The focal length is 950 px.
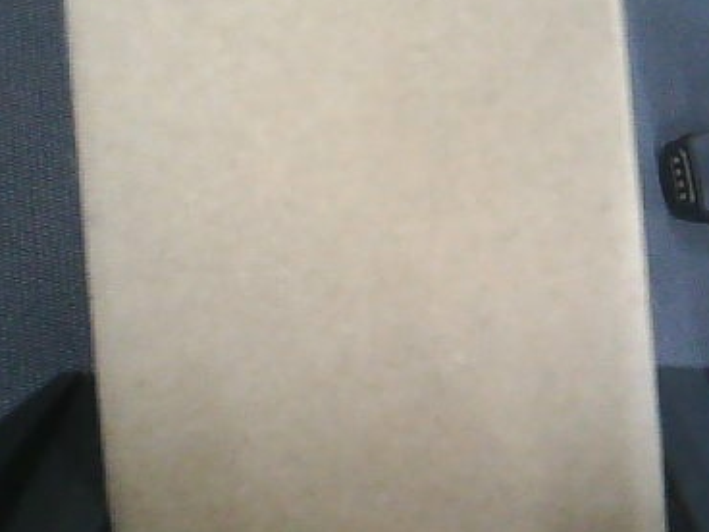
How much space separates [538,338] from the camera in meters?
0.076

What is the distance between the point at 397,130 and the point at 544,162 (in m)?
0.012

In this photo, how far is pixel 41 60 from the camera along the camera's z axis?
316mm

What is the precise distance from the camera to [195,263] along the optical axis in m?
0.077

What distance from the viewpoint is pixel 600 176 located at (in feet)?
0.251

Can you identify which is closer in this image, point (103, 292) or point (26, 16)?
point (103, 292)

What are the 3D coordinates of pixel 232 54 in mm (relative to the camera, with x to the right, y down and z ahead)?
(-10, -17, 77)

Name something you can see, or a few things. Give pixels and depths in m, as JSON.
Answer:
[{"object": "box", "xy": [351, 184], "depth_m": 0.076}]

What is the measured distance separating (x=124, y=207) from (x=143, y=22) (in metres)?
0.015

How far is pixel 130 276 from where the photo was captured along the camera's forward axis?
7.8cm

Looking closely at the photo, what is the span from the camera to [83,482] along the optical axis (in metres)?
0.082

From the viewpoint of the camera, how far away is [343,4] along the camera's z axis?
3.00 inches

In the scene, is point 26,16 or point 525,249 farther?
point 26,16

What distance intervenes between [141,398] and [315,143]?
24 millimetres

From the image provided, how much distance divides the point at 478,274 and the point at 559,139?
0.042ft

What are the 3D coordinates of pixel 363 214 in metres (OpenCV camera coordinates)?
(0.001, -0.004, 0.076)

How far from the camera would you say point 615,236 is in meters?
0.077

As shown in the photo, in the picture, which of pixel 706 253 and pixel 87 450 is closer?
pixel 87 450
